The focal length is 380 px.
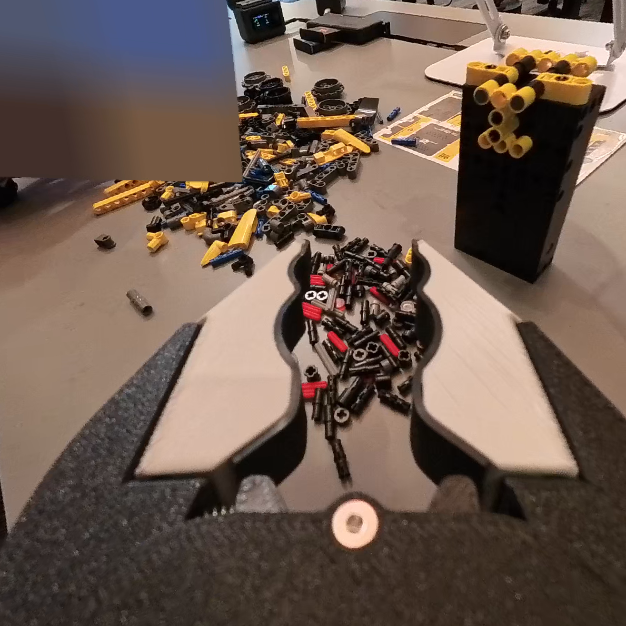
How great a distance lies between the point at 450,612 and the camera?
0.04m

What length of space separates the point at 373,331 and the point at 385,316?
0.43 inches

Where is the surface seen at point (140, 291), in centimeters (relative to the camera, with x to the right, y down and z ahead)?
(-11.5, -1.7, 28.5)

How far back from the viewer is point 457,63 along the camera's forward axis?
0.43m

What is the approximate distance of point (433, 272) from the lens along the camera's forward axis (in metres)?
0.11

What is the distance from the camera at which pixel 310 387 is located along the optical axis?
0.20 meters

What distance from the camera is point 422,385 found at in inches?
3.07

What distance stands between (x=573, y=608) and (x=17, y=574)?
70 millimetres

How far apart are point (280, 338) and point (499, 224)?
167 millimetres

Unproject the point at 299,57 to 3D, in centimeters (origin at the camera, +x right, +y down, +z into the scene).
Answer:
(-1.6, -39.1, 56.3)

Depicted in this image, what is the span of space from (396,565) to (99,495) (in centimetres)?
4.6

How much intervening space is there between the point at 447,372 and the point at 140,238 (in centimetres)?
30.7

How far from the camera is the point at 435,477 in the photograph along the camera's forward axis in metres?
0.08

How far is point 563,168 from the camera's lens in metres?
0.15

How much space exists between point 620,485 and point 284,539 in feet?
0.17

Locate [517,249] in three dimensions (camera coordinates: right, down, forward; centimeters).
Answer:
(11.8, -3.7, 20.2)

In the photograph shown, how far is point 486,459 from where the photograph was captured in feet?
0.21

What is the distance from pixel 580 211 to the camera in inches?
9.34
